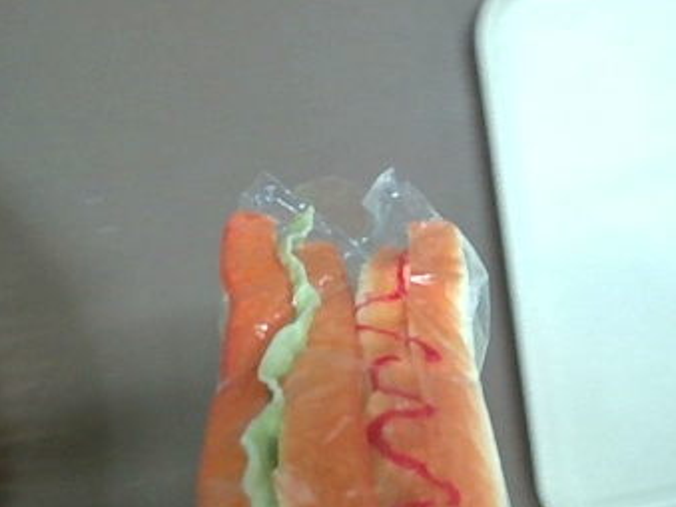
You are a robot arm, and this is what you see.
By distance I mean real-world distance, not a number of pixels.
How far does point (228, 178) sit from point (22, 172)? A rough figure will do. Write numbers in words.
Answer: Nine centimetres
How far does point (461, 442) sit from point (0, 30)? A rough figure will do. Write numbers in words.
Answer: Thirty-two centimetres
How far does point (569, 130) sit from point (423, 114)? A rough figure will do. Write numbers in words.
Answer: Seven centimetres
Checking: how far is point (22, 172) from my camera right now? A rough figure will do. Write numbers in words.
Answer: Thirty-five centimetres
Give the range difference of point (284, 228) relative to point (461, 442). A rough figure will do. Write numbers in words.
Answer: Four centimetres
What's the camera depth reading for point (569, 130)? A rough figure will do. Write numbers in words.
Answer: Thirty-five centimetres
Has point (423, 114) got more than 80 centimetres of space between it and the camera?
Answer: No
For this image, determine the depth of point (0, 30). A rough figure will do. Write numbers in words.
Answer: Thirty-five centimetres
